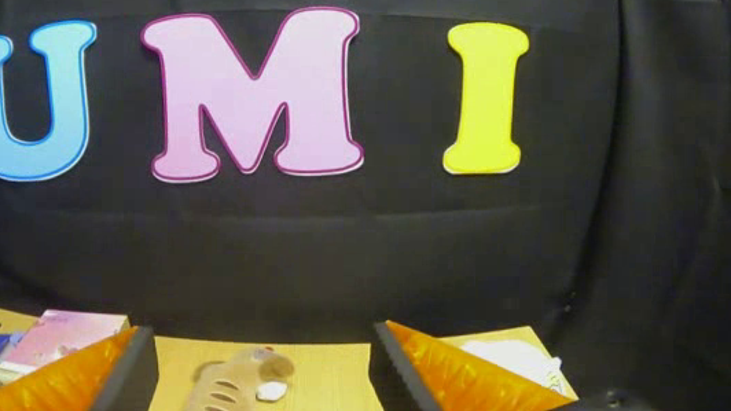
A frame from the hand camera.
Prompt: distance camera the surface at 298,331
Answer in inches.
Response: 34 in or so.

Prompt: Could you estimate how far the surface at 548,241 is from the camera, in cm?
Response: The surface at 548,241 sits about 91 cm away.

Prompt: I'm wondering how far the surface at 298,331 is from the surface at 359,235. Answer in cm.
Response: 26 cm

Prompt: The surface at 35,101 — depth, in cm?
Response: Roughly 62 cm.

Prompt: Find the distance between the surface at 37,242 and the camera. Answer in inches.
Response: Roughly 28 in from the viewpoint.

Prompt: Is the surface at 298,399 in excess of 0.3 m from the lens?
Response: Yes

